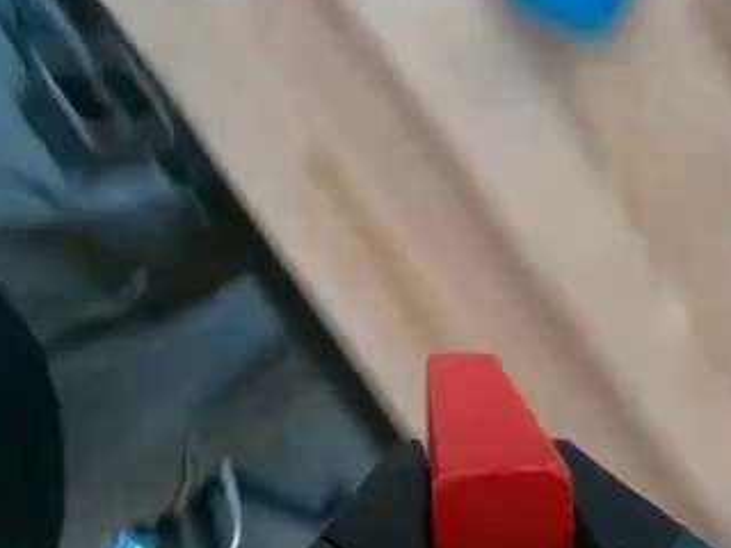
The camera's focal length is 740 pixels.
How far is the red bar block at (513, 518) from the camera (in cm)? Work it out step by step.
True size ≈ 1.5 cm
Endpoints: (430, 521), (574, 516)
Size in the image = √((574 − 430)² + (521 − 516)²) = 144 px
Depth = focal length × true size / size in the image = 740 × 1.5 / 144 = 7.7 cm
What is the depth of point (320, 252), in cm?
31.6
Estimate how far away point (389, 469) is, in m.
0.096
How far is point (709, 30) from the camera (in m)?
0.226
